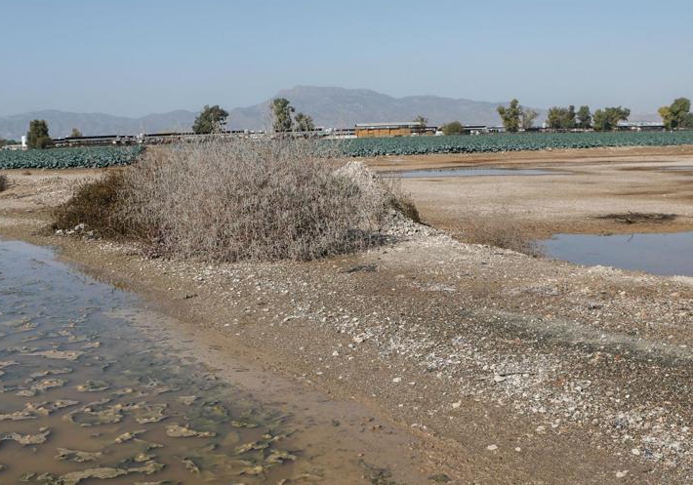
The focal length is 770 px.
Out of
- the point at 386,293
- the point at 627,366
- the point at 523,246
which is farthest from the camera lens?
the point at 523,246

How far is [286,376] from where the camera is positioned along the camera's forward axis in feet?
25.7

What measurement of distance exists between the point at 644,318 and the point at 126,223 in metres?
12.3

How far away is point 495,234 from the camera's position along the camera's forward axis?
58.7ft

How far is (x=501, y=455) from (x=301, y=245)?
873 cm

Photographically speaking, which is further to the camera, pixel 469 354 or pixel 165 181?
pixel 165 181

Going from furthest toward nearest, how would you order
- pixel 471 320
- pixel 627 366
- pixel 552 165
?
1. pixel 552 165
2. pixel 471 320
3. pixel 627 366

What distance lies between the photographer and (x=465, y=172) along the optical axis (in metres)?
47.9

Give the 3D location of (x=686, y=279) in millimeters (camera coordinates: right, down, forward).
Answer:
(4766, 535, 11063)

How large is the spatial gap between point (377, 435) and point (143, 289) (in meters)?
7.24

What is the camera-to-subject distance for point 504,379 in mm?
7233

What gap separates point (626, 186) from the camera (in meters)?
32.6

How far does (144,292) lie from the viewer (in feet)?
40.2

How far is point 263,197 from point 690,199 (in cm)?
1790

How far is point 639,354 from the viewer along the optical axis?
7581mm

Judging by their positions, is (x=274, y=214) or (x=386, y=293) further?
(x=274, y=214)

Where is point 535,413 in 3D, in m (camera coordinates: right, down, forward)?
(1.58, 1.44, 6.48)

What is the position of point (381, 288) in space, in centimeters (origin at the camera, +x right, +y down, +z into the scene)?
(50, 68, 1130)

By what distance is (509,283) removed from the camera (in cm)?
1127

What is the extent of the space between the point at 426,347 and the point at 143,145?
12568mm

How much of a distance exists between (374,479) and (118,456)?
2.02 meters

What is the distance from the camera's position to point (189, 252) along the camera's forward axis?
14.8 m

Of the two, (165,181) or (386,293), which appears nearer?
(386,293)
